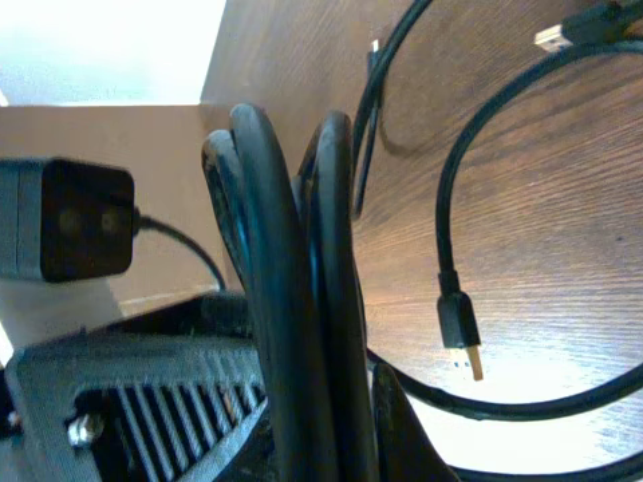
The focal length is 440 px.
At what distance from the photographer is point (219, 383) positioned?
0.12m

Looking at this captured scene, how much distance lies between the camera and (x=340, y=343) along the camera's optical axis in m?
0.07

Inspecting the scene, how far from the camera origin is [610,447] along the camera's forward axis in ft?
0.59

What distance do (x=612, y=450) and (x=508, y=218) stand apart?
113 mm

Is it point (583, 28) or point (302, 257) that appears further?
point (583, 28)

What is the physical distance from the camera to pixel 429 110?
0.27 m

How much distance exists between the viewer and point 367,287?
365 mm

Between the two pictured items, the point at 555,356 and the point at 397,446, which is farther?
the point at 555,356

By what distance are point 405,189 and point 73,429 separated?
9.28 inches

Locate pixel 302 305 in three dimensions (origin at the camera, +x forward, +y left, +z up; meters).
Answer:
(0.061, 0.003, -0.009)

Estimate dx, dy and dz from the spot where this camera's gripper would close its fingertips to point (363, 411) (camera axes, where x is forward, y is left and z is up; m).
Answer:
(-0.030, -0.002, 0.009)

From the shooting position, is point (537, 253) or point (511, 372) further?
point (511, 372)

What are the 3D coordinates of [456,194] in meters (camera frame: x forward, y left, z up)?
(0.252, -0.079, 0.027)

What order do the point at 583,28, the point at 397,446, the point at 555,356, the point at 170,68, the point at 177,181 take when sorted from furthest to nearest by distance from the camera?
the point at 177,181 > the point at 170,68 > the point at 555,356 > the point at 583,28 > the point at 397,446

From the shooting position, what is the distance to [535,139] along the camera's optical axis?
19.8 centimetres

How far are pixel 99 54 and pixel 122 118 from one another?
6.97 inches

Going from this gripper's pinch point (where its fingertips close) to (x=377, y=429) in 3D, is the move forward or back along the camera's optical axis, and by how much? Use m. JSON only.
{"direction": "back", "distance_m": 0.028}

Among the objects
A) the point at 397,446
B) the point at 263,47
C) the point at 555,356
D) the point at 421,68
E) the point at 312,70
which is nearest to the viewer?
the point at 397,446

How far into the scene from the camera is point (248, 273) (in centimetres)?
6.5

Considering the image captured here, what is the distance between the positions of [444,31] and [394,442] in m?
0.24

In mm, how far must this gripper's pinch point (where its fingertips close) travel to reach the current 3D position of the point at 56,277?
111

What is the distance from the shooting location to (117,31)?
28.20 inches

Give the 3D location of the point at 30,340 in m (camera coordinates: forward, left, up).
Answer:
(0.149, 0.097, -0.033)

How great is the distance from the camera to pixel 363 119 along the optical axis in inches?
12.92

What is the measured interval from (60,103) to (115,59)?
0.627ft

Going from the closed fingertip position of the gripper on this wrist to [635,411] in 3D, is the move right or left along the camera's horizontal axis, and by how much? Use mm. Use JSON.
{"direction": "right", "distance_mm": 124}

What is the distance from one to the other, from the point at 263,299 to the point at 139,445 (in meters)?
0.09
